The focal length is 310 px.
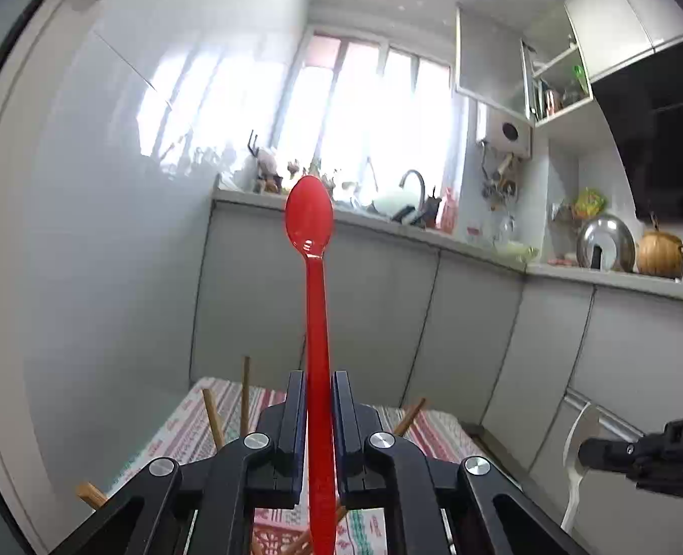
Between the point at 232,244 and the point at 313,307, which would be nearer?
the point at 313,307

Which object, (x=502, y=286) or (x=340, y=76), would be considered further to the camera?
(x=340, y=76)

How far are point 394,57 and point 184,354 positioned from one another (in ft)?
7.117

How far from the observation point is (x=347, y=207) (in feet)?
5.393

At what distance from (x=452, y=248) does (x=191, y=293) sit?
920mm

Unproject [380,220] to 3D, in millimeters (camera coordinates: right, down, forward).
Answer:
(133, -194, 1029)

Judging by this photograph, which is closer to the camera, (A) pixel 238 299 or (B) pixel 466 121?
(A) pixel 238 299

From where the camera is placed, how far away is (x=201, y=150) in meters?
0.780

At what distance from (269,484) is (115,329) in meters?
0.640

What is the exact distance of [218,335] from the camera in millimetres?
1020

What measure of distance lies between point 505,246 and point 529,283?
0.372 metres

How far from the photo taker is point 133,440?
0.592 meters

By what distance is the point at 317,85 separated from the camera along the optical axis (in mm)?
1691

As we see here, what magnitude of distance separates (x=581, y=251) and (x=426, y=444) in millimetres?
1238

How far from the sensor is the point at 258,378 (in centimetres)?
104.1

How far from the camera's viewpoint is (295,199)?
15.6cm

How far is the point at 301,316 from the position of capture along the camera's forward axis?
103.9 cm

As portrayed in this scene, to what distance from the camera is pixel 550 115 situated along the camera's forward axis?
1.201 meters

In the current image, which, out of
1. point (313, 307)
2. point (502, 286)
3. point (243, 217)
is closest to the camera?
point (313, 307)

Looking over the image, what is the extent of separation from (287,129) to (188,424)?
66.77 inches

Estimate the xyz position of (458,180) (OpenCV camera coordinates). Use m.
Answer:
(0.691, -0.579, 1.674)

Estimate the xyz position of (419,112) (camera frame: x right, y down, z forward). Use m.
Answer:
(0.511, -1.070, 1.754)

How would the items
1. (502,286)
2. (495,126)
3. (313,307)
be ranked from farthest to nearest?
(495,126), (502,286), (313,307)
